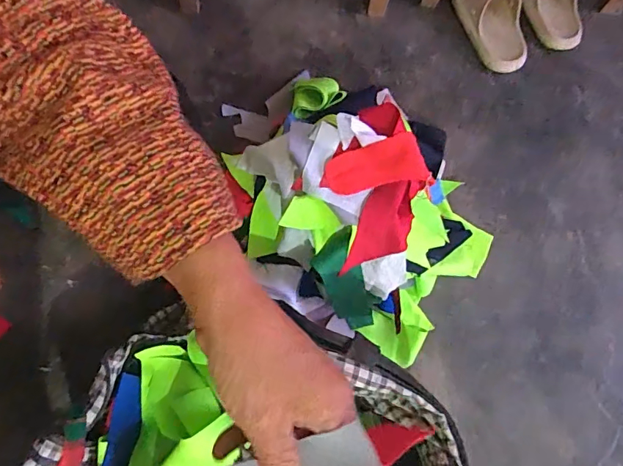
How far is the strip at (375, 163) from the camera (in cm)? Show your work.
Endpoints: (321, 186), (421, 154)
Physical size ≈ 13.6 cm
Size in the image = √((421 − 321)² + (186 − 154)²) = 105 px
Focal length ≈ 470 px
Distance = focal length × physical size / size in the image = 470 × 13.6 / 105 = 60.9 cm
